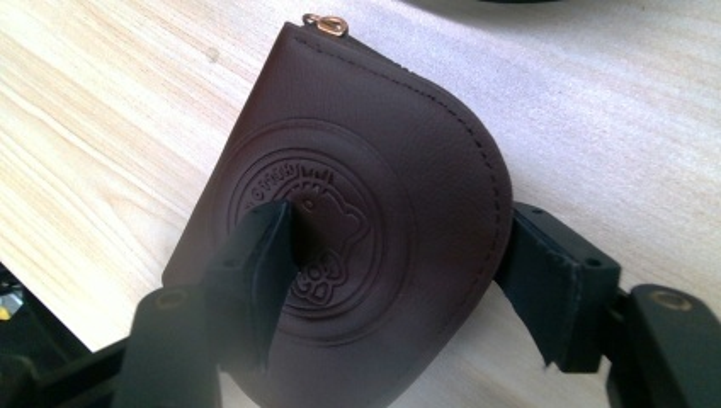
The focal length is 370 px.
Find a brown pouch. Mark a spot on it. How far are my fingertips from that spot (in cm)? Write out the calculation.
Where the fingertips would meet: at (389, 225), depth ≈ 11.2 cm
Brown pouch: at (356, 141), depth ≈ 8.5 cm
Forward = object depth − fingertip depth = 8.5 − 11.2 = -2.7 cm
Right of the fingertips ≈ -1.0 cm
Down from the fingertips ≈ -2.1 cm
Distance = √(forward² + right² + down²) = √((-2.7)² + (-1.0)² + (-2.1)²) = 3.6 cm
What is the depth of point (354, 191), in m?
0.086
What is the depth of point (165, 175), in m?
0.153
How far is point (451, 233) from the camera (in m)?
0.081
